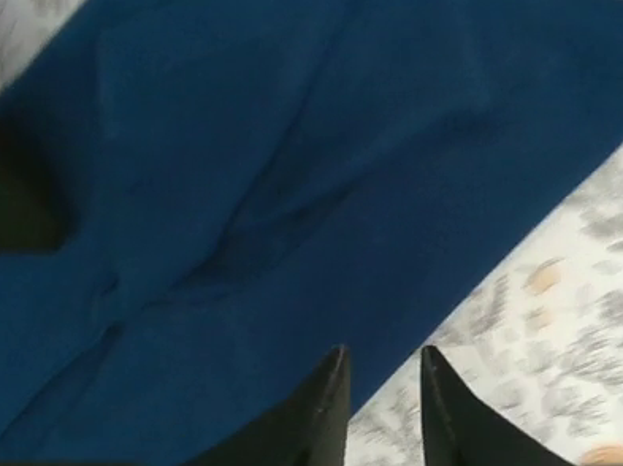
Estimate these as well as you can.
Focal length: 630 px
[INFO] lens-to-point at (322, 397) distance: 10.7 cm
[INFO] range to the point at (412, 332): 28.1 cm
[INFO] the point at (389, 435) depth from viewpoint: 28.7 cm
[INFO] dist the point at (542, 92) to the point at (387, 202): 8.4 cm
[INFO] the point at (542, 92) distance from lens: 27.0 cm
